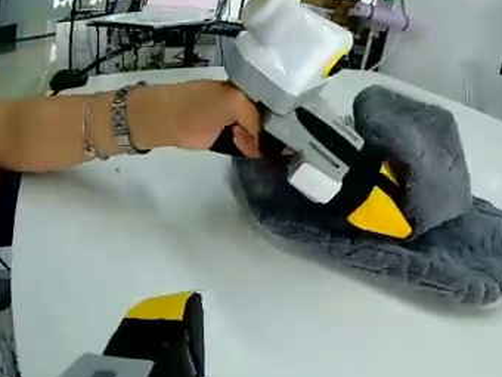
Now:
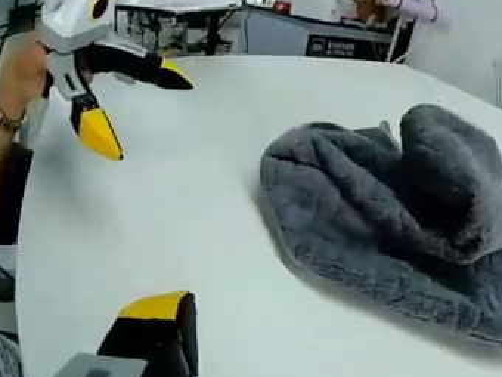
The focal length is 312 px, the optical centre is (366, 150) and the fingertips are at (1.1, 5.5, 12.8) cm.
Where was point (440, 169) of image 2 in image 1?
[390, 148]
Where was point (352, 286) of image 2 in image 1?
[316, 250]
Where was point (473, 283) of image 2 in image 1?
[426, 241]
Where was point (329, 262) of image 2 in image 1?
[300, 233]
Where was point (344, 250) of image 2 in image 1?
[312, 222]
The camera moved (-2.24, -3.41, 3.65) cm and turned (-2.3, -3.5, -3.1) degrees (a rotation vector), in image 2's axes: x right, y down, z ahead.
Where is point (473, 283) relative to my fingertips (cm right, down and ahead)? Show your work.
Same point in image 1: (426, 241)
Lens distortion: too large to triangulate
Depth ≈ 24.0 cm
Right of the camera ≈ 9.2 cm
Down from the camera ≈ 11.4 cm
Offset = (right, down, depth) − fingertips = (9.2, 11.4, 24.0) − (1.1, 5.5, 12.8) = (8.1, 5.9, 11.2) cm
Between the fingers? no
